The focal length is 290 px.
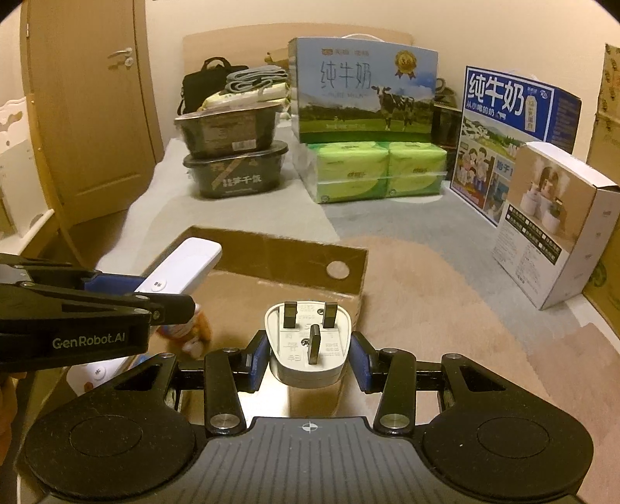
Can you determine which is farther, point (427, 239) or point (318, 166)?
point (318, 166)

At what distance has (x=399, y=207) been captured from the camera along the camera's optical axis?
49.4cm

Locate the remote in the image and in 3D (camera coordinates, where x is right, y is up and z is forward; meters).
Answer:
[181,267], at (-0.089, 0.000, 0.190)

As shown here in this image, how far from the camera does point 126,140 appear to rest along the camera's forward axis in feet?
4.434

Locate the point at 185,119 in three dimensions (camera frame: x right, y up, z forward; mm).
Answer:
(-221, 268, 440)

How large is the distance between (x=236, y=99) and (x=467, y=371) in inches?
45.39

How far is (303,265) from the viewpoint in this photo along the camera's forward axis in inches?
12.65

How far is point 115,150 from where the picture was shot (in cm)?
136.2

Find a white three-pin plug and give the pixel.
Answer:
(308,345)

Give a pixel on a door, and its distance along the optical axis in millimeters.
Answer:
[89, 108], 1145 millimeters

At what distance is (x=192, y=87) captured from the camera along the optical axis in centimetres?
116.4

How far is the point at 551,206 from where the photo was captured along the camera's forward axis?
25.0 centimetres

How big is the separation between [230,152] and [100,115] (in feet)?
4.793

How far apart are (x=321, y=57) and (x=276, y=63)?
0.949 metres

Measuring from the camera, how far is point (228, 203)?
20.55 inches

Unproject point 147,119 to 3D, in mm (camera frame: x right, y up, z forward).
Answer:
(-920, 846, 1316)

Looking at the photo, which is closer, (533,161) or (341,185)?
(533,161)

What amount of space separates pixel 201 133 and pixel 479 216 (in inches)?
21.04

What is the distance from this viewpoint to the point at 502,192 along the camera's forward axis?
1.364 feet

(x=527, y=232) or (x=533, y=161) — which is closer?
(x=533, y=161)
